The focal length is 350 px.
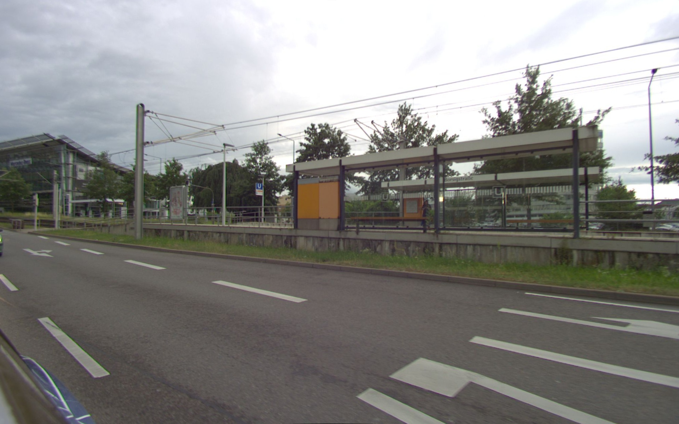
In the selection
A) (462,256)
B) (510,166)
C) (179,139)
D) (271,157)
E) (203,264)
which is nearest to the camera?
(462,256)

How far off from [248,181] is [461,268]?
5164 centimetres

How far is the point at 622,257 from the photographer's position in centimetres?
823

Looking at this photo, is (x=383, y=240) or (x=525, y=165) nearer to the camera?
(x=383, y=240)

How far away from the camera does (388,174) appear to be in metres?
38.6

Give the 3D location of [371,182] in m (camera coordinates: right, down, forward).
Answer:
(3.80, -2.86, 36.44)

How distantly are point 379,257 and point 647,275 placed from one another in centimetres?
633

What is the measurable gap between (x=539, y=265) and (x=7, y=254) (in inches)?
768

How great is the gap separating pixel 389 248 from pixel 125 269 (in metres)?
8.07

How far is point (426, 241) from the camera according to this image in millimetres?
10921

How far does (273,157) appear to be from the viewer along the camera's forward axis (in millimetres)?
49426

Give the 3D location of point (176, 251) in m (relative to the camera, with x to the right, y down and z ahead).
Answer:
(-6.56, 1.63, 14.65)

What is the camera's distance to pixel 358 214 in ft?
41.1

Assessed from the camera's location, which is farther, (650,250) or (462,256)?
(462,256)

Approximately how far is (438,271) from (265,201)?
47763mm

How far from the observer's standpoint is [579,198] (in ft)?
28.7

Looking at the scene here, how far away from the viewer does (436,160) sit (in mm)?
10958

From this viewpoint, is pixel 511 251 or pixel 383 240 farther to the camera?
pixel 383 240

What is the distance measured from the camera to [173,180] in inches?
2333

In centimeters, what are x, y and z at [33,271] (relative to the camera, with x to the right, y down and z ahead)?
(-848, 167, 996)

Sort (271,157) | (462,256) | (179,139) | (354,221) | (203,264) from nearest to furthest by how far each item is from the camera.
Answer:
(462,256) → (203,264) → (354,221) → (179,139) → (271,157)

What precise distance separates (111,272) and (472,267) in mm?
9688

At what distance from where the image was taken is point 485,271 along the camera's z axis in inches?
337
